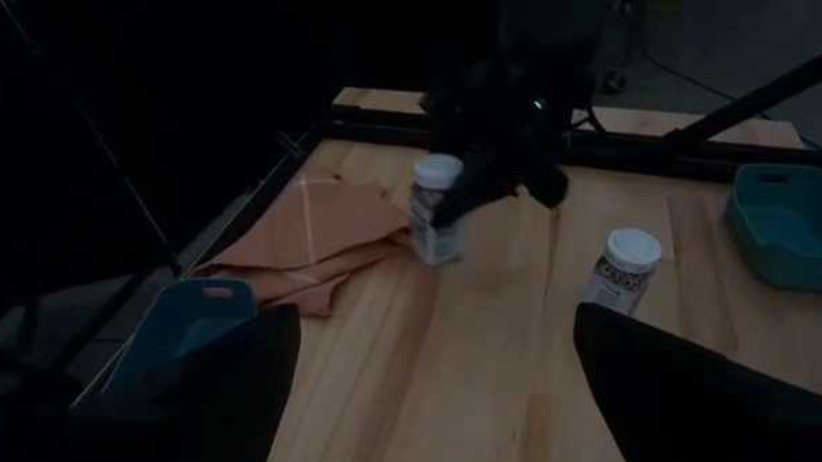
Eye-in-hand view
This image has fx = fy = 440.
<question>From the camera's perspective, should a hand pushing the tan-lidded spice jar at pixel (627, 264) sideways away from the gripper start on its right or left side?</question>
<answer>Left</answer>
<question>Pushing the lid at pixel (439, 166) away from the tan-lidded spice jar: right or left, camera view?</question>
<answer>Left</answer>
